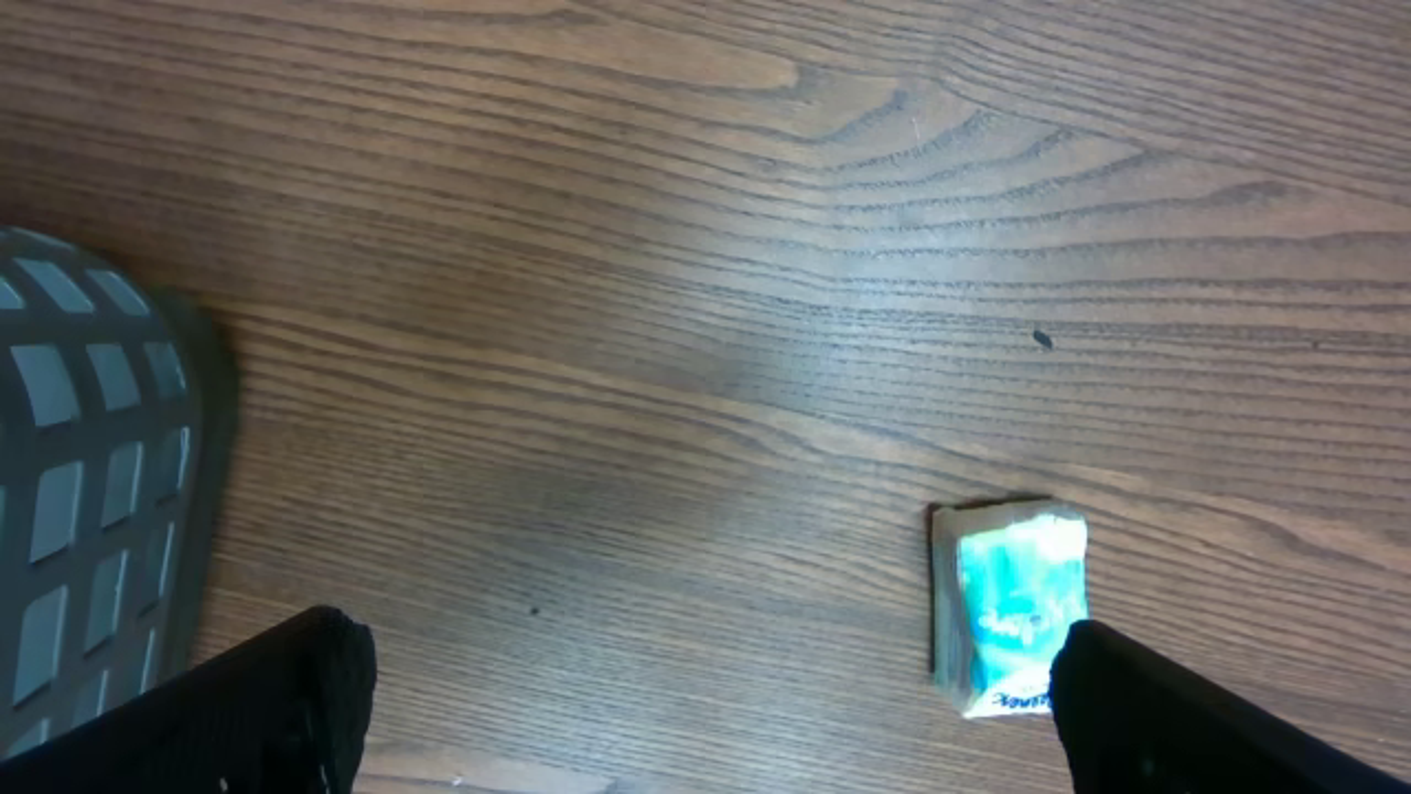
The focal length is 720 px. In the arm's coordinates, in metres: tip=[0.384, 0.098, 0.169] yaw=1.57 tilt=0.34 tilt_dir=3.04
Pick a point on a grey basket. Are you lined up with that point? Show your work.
Grey basket: at (104, 400)
Where the gripper would land: (690, 433)
Error right in the picture ≈ -0.148 m
Error up in the picture ≈ 0.022 m
Picture right, in the arm's axes = (cos(yaw), sin(yaw)) = (cos(1.57), sin(1.57)) = (0.001, 1.000)
Picture up, in the arm's axes = (-sin(yaw), cos(yaw)) = (-1.000, 0.001)
Move = error right × picture right + error up × picture up = -0.148 × (0.001, 1.000) + 0.022 × (-1.000, 0.001) = (-0.022, -0.148) m
Goal = tip + move = (0.384, 0.098) + (-0.022, -0.148) = (0.362, -0.050) m
Length of the move = √((-0.022)² + (-0.148)²) = 0.150 m
Lined up (within 0.02 m)? 0.150 ≥ 0.02, so no
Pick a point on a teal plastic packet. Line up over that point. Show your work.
Teal plastic packet: at (1006, 548)
Where the gripper would land: (690, 433)
Error right in the picture ≈ 0.110 m
Error up in the picture ≈ -0.036 m
Picture right, in the arm's axes = (cos(yaw), sin(yaw)) = (cos(1.57), sin(1.57)) = (0.001, 1.000)
Picture up, in the arm's axes = (-sin(yaw), cos(yaw)) = (-1.000, 0.001)
Move = error right × picture right + error up × picture up = 0.110 × (0.001, 1.000) + (-0.036) × (-1.000, 0.001) = (0.036, 0.110) m
Goal = tip + move = (0.384, 0.098) + (0.036, 0.110) = (0.420, 0.208) m
Length of the move = √(0.036² + 0.110²) = 0.116 m
Lined up before the move (within 0.02 m)? 0.116 ≥ 0.02, so no
